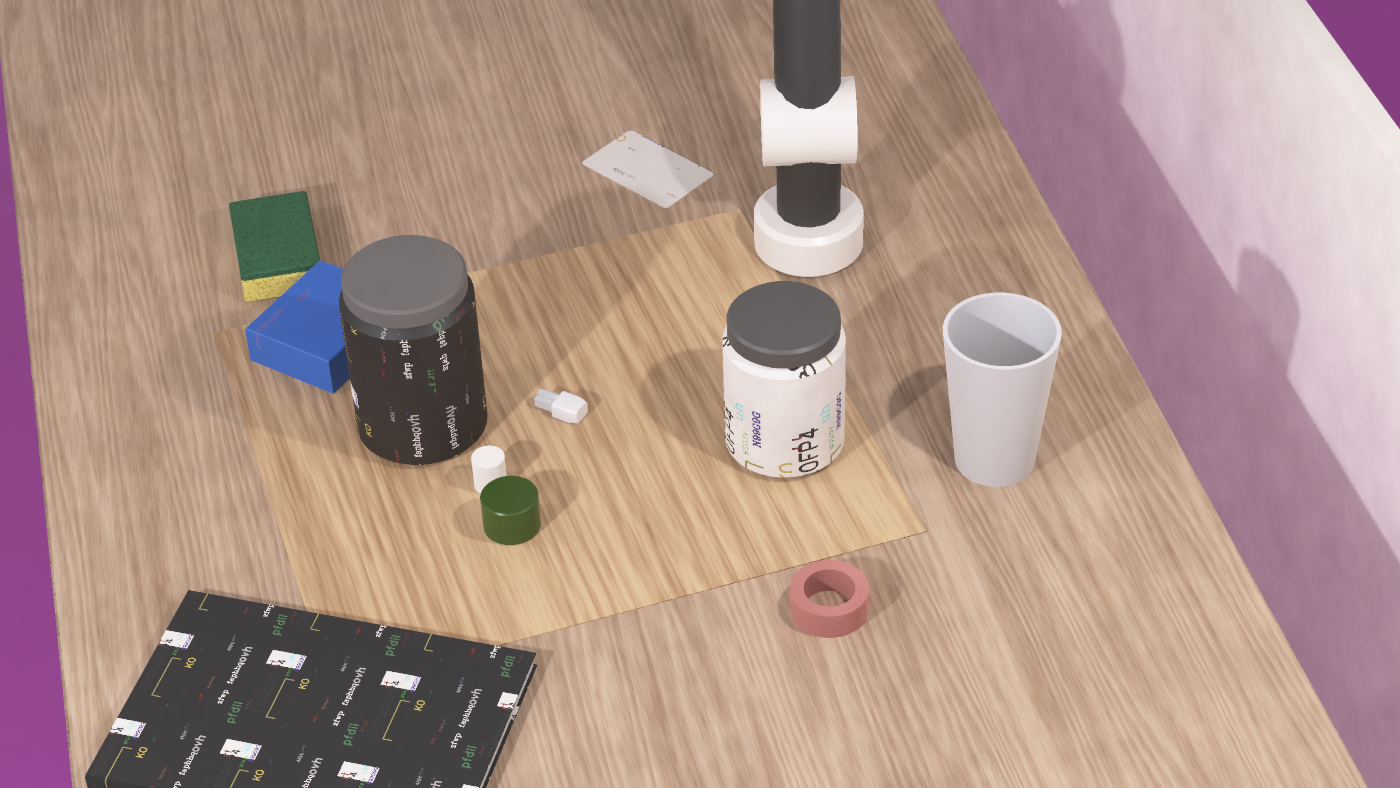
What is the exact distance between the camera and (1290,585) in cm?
208.8

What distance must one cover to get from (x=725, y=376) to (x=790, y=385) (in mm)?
52

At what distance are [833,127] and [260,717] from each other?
22.21 inches

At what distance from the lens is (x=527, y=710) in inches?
66.53

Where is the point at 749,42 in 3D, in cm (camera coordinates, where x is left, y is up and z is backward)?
(-3.9, 27.5, -220.5)

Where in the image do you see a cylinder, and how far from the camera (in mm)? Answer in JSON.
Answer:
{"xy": [510, 510], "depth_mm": 1778}

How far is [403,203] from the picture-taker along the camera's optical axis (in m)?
2.064

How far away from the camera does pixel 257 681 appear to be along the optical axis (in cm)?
169.8

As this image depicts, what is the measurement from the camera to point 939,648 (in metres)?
1.718

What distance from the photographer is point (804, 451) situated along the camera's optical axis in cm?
181.3

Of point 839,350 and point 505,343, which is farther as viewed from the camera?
point 505,343

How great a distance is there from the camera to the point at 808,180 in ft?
6.380

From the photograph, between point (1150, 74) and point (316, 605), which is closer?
point (316, 605)

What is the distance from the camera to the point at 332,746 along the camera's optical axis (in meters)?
1.658

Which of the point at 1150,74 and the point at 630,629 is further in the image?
the point at 1150,74

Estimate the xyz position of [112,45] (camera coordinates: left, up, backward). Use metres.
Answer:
(0.465, 0.276, -2.227)

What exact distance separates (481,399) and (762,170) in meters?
0.343

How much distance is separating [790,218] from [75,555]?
0.543 m
